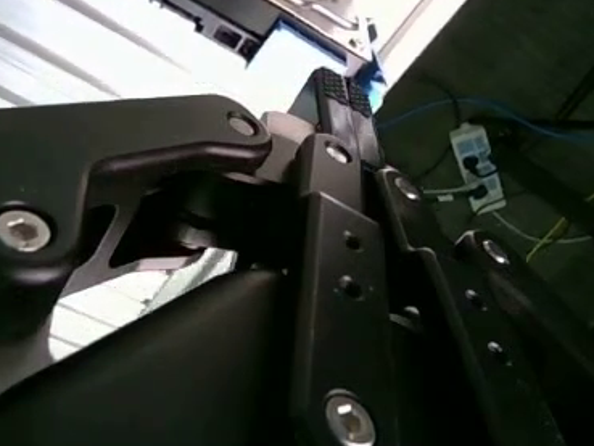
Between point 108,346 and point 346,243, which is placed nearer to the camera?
point 108,346

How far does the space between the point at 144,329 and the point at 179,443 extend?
0.050ft

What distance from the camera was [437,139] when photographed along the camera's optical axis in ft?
4.540

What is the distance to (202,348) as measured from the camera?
75 millimetres

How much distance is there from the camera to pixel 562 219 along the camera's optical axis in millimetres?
1497

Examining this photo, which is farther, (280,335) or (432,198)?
(432,198)

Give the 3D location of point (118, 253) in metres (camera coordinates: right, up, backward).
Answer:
(-0.029, -0.005, -0.103)

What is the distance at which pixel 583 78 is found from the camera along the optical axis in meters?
1.273

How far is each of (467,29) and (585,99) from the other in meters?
0.295

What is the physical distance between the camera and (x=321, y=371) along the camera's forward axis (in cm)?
7.0

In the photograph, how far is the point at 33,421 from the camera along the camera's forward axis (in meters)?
0.059

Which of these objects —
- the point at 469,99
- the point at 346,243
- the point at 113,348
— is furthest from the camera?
the point at 469,99

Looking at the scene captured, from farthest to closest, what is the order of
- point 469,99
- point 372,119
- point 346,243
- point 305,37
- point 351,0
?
point 469,99
point 351,0
point 305,37
point 372,119
point 346,243

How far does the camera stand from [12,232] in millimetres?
70

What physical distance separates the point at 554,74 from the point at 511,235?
42.5 cm

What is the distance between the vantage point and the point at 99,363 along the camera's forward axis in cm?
6.8

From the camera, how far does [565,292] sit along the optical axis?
5.457 feet

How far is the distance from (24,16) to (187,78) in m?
0.098

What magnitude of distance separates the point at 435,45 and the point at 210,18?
3.718 feet

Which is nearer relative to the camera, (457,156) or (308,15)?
(308,15)

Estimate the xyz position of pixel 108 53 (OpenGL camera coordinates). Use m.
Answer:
(-0.111, 0.099, -0.365)

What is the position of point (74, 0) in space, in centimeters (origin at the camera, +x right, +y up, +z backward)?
(-12.5, 12.4, -34.4)
